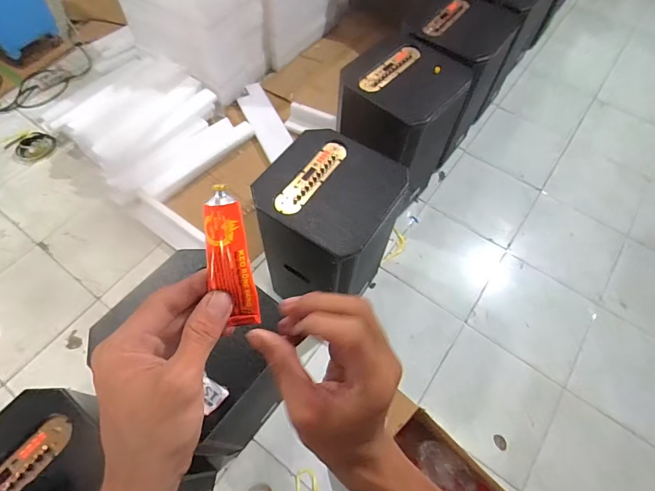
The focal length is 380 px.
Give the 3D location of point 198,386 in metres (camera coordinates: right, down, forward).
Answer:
(-0.075, 0.082, 0.222)

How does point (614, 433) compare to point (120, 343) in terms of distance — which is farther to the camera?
point (614, 433)

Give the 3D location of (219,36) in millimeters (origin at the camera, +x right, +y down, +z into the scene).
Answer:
(-469, -913, 1666)

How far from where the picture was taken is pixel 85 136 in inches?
65.54

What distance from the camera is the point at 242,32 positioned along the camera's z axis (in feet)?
5.70

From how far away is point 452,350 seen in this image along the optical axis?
1.40m

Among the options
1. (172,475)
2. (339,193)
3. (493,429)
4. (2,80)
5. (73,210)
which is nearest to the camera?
(172,475)

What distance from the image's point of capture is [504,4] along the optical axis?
1.38m

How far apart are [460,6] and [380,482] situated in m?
1.58

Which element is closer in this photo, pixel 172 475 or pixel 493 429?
pixel 172 475

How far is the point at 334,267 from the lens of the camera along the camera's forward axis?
39.00 inches

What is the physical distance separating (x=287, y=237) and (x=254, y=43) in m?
1.23

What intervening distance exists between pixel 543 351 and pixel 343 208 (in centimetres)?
104.4

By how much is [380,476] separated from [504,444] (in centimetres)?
126.1

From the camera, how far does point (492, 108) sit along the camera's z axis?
1904mm

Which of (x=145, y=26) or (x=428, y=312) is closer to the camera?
(x=428, y=312)

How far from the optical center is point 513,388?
4.508ft

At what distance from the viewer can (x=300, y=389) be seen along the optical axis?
0.806ft

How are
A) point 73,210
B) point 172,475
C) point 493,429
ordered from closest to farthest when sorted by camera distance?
point 172,475, point 493,429, point 73,210

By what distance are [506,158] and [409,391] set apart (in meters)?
1.19

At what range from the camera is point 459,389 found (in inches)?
52.78

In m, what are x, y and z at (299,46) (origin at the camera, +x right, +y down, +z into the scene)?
(-0.149, -1.061, 2.042)

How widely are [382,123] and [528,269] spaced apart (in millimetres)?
858
